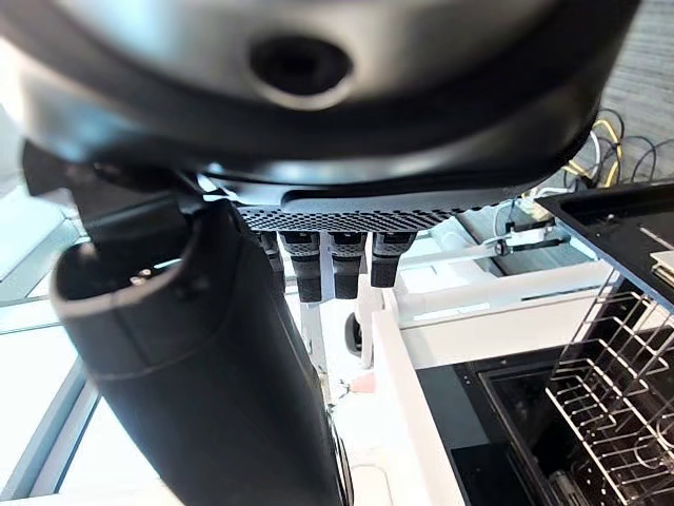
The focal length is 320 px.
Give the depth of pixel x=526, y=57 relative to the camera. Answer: roughly 44 mm
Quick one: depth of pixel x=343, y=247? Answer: roughly 155 mm
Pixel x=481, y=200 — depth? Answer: roughly 69 mm
